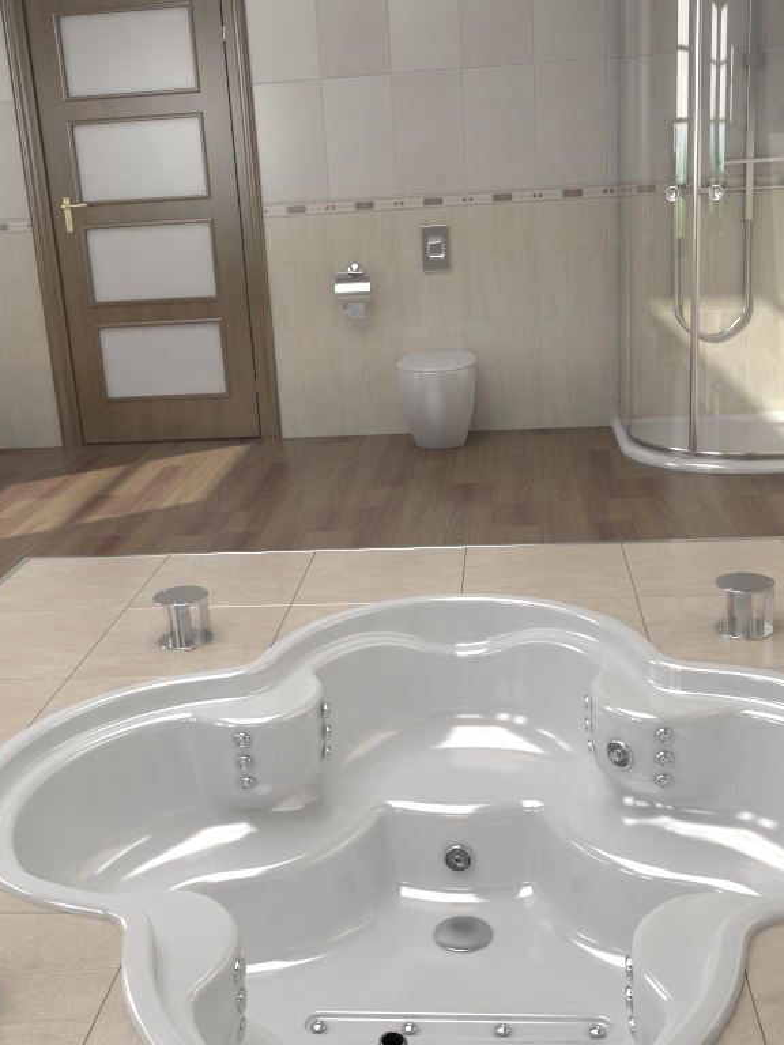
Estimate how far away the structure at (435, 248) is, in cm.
534.6
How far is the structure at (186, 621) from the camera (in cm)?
331.4
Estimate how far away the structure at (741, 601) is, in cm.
314.5
